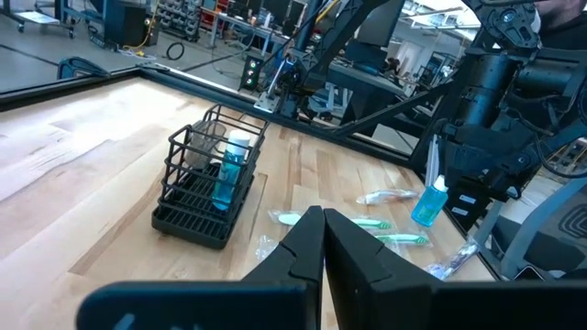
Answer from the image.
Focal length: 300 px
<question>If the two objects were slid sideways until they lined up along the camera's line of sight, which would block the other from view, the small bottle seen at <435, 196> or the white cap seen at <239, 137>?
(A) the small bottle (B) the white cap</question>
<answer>B</answer>
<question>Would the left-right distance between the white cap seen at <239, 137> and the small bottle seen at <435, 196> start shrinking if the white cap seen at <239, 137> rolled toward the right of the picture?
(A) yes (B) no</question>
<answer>A</answer>
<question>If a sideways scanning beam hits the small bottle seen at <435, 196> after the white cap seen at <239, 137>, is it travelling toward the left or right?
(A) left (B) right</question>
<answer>B</answer>
